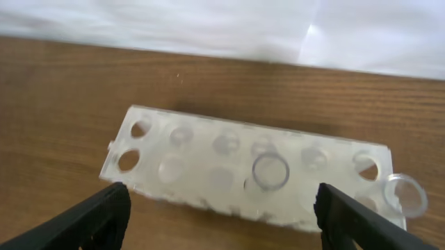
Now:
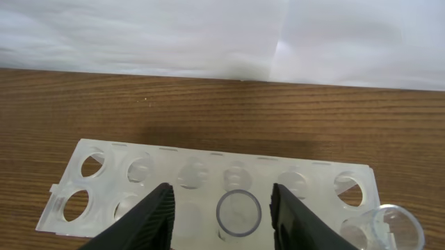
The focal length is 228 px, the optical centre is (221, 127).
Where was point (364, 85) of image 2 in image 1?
[394, 73]
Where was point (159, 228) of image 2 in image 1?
on the gripper
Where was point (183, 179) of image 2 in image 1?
[216, 147]
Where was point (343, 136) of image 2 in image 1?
[365, 122]
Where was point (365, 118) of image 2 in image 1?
[390, 106]
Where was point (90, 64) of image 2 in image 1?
[128, 40]
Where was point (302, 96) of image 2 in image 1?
[329, 81]
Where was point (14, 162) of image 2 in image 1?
[64, 125]
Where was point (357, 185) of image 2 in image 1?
[374, 165]
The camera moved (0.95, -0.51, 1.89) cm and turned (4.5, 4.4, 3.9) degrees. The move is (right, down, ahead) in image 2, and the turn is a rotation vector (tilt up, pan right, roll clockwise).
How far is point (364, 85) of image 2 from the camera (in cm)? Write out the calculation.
Match in image 1: (394, 73)
Lens distortion: small
Without the rotation = (394, 73) rotated by (-4.5, -4.4, -3.9) degrees = (362, 84)
Shift in x = 362 − 364 = -2 px, too small to triangulate
Depth by eye ≈ 27.3 cm
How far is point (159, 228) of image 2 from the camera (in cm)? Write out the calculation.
Match in image 1: it moves with the camera, so can't triangulate
Depth by eye ≈ 7.8 cm
